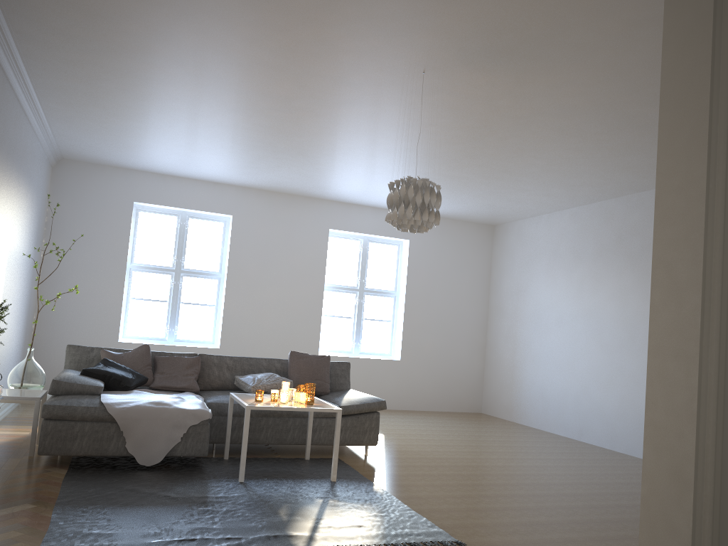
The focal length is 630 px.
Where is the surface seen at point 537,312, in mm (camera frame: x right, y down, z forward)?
(2280, 387, 8269)

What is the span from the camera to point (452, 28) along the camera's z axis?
3.53 m

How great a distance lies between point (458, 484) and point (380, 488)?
2.22ft

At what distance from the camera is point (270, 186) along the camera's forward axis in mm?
8015

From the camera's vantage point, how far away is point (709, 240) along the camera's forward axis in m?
1.39

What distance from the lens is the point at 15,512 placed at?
126 inches

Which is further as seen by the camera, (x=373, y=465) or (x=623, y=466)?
(x=623, y=466)

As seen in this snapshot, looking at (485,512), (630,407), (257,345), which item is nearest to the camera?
(485,512)

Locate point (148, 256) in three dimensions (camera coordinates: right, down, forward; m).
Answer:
(-2.73, -0.34, 7.97)

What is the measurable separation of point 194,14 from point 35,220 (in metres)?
3.99

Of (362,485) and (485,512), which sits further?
(362,485)

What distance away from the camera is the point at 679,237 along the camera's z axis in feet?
4.73

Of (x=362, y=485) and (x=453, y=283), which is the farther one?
(x=453, y=283)

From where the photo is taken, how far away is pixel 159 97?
5057 mm

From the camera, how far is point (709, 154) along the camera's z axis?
1.40m

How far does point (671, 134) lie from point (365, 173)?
5552mm

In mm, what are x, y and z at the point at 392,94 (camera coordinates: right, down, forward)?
(205, -1370, 4593)

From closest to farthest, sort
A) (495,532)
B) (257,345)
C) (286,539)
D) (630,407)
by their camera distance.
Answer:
(286,539) → (495,532) → (630,407) → (257,345)

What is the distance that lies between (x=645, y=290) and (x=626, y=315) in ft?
1.17

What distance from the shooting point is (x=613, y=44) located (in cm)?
357

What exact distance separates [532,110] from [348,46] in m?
1.58

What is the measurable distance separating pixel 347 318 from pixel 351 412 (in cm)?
363

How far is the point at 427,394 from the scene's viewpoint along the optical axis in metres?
8.99
